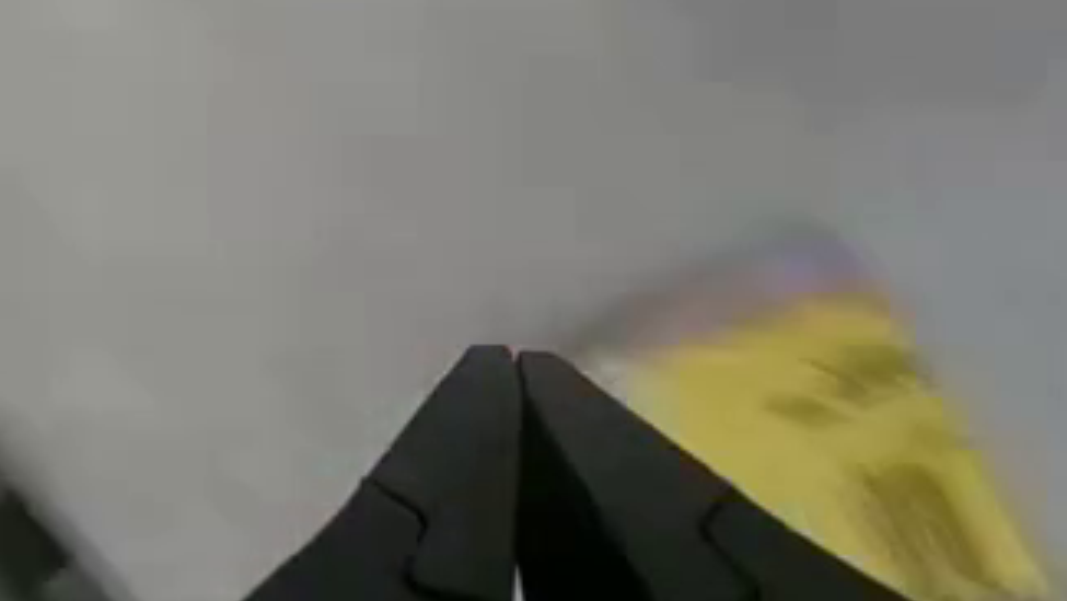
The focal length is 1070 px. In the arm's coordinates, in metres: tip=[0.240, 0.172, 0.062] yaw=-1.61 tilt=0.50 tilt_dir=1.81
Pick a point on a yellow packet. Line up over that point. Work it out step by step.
Yellow packet: pixel (848, 445)
Spot straight below the gripper: (683, 161)
Gap right in the picture ≈ 0.031 m
Gap up in the picture ≈ -0.041 m
Picture right, in the arm's axes = (cos(yaw), sin(yaw)) = (cos(-1.61), sin(-1.61)) = (-0.039, -0.999)
Picture up, in the arm's axes = (-sin(yaw), cos(yaw)) = (0.999, -0.039)
Move = gap right · picture right + gap up · picture up = 0.031 · (-0.039, -0.999) + (-0.041) · (0.999, -0.039) = (-0.042, -0.029) m
New position = tip + move = (0.240, 0.172) + (-0.042, -0.029) = (0.198, 0.143) m
Distance to move = √((-0.042)² + (-0.029)²) = 0.051 m
Already lined up (within 0.02 m)? 0.051 ≥ 0.02, so no
